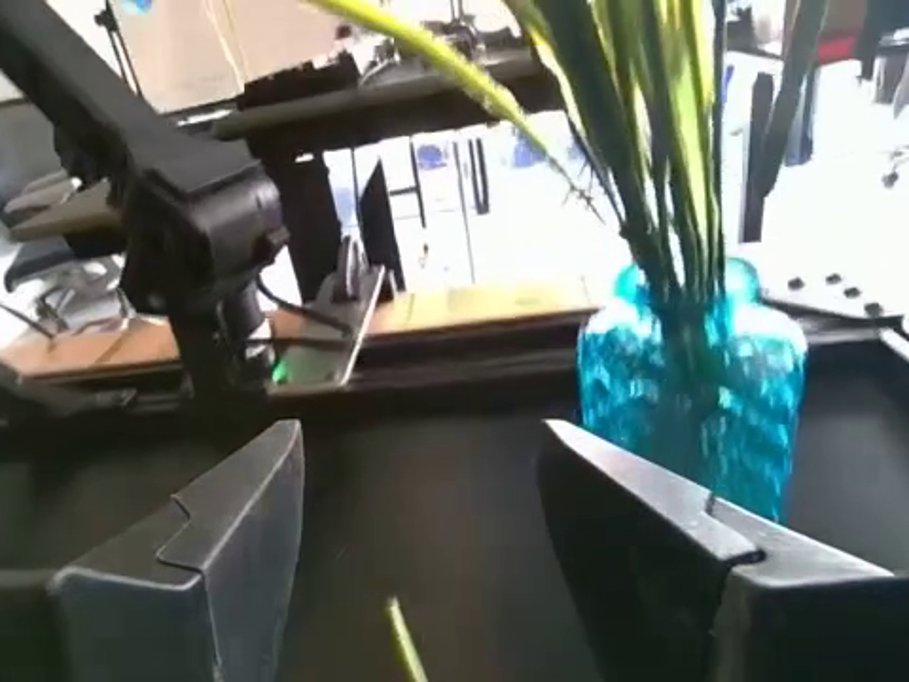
**Question:** Let me know the depth of the blue vase. Use cm. No need to be exact.
**Answer:** 15 cm

**Question:** How far sideways must you move the gripper to be aligned with the blue vase? Use cm. No need to be exact.
**Answer:** 7 cm to the right

